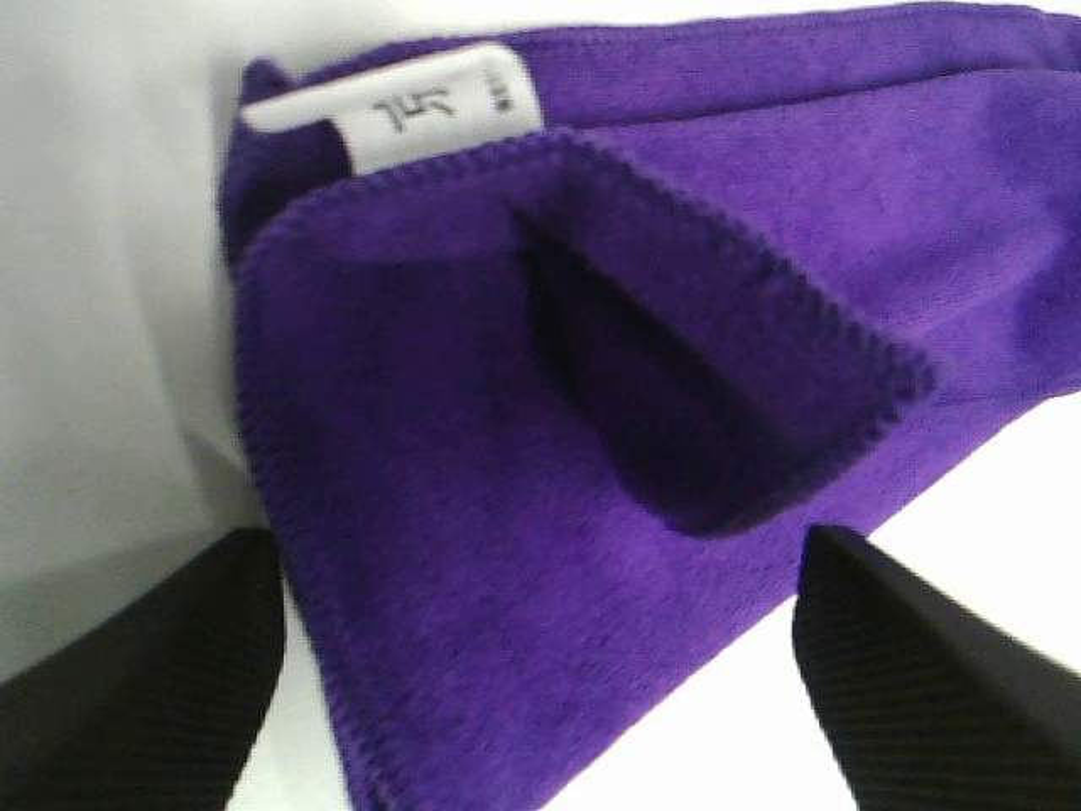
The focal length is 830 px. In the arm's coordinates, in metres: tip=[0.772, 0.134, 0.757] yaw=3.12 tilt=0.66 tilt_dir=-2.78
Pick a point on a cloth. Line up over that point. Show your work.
Cloth: pixel (531, 367)
Where the gripper would land: (451, 541)
Gap right in the picture ≈ 0.015 m
Gap up in the picture ≈ 0.028 m
Picture right, in the arm's axes = (cos(yaw), sin(yaw)) = (cos(3.12), sin(3.12)) = (-1.000, 0.022)
Picture up, in the arm's axes = (-sin(yaw), cos(yaw)) = (-0.022, -1.000)
Move = gap right × picture right + gap up × picture up = 0.015 × (-1.000, 0.022) + 0.028 × (-0.022, -1.000) = (-0.016, -0.028) m
Target = tip + move = (0.772, 0.134) + (-0.016, -0.028) = (0.756, 0.106) m
Length of the move = √((-0.016)² + (-0.028)²) = 0.032 m
Lined up already (within 0.02 m)? 0.032 ≥ 0.02, so no
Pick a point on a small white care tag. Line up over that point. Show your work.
Small white care tag: pixel (467, 97)
Where the gripper would land: (451, 541)
Gap right in the picture ≈ -0.014 m
Gap up in the picture ≈ 0.067 m
Picture right, in the arm's axes = (cos(yaw), sin(yaw)) = (cos(3.12), sin(3.12)) = (-1.000, 0.022)
Picture up, in the arm's axes = (-sin(yaw), cos(yaw)) = (-0.022, -1.000)
Move = gap right × picture right + gap up × picture up = -0.014 × (-1.000, 0.022) + 0.067 × (-0.022, -1.000) = (0.013, -0.067) m
Target = tip + move = (0.772, 0.134) + (0.013, -0.067) = (0.785, 0.067) m
Length of the move = √(0.013² + (-0.067)²) = 0.068 m
Lined up already (within 0.02 m)? 0.068 ≥ 0.02, so no
